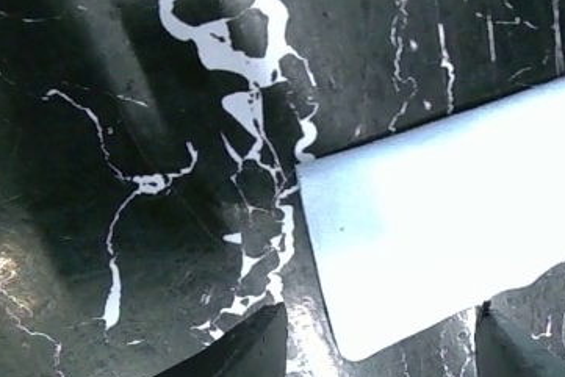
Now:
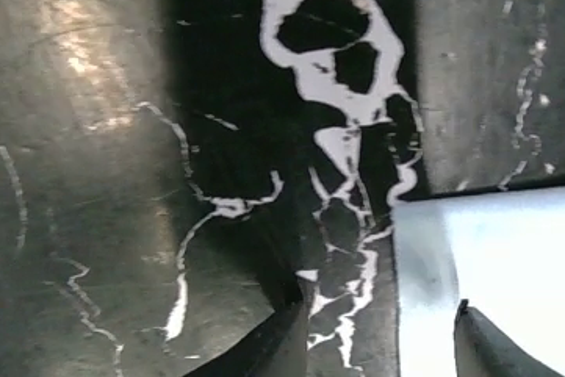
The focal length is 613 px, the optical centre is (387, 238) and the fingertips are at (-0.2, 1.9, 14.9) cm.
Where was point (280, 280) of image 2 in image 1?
[209, 249]
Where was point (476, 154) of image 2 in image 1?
[365, 100]
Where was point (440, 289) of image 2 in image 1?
[350, 237]
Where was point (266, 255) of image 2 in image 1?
[192, 226]
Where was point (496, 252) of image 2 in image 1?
[395, 191]
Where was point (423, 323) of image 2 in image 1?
[339, 270]
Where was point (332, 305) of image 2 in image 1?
[259, 264]
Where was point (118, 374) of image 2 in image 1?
[60, 376]
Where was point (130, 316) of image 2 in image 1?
[65, 312]
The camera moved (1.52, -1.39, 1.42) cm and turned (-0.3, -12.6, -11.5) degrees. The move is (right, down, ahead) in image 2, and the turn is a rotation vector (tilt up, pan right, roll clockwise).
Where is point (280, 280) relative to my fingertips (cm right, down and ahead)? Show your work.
Same point in image 1: (209, 249)
Lens distortion: small
Corrected for the turn = (209, 249) rotated by (0.3, 12.6, 11.5) degrees = (349, 224)
Shift in x = 349 − 280 = 69 px
Pixels from centre = 349 − 387 = -38 px
Depth = (focal length × move right − pixels from centre × move ahead) / shift = (613 × 1.52 − (-38) × 1.42) / 69 = (931.76 − (-53.96)) / 69 = 985.72 / 69 = 14.3 cm
Right of the camera = (x − centre x) × depth / focal length = (280 − 387) × 14.3 / 613 = -2.5 cm
Down from the camera = (y − centre y) × depth / focal length = (280 − 238) × 14.3 / 613 = 1.0 cm
Offset = (right, down, depth) − fingertips = (-2.5, 1.0, 14.3) − (-0.2, 1.9, 14.9) = (-2.3, -0.9, -0.6) cm
Would the fingertips close on that exact spot? maybe
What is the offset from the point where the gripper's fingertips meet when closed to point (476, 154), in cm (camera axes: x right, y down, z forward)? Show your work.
Same point in image 1: (365, 100)
Lens distortion: small
Corrected for the turn = (365, 100) rotated by (0.3, 12.6, 11.5) degrees = (530, 106)
Shift in x = 530 − 476 = 54 px
Pixels from centre = 530 − 387 = 143 px
Depth = (focal length × move right − pixels from centre × move ahead) / shift = (613 × 1.52 − 143 × 1.42) / 54 = (931.76 − 203.06) / 54 = 728.7 / 54 = 13.5 cm
Right of the camera = (x − centre x) × depth / focal length = (476 − 387) × 13.5 / 613 = 2.0 cm
Down from the camera = (y − centre y) × depth / focal length = (154 − 238) × 13.5 / 613 = -1.8 cm
Offset = (right, down, depth) − fingertips = (2.0, -1.8, 13.5) − (-0.2, 1.9, 14.9) = (2.2, -3.7, -1.4) cm
Would the fingertips close on that exact spot? no
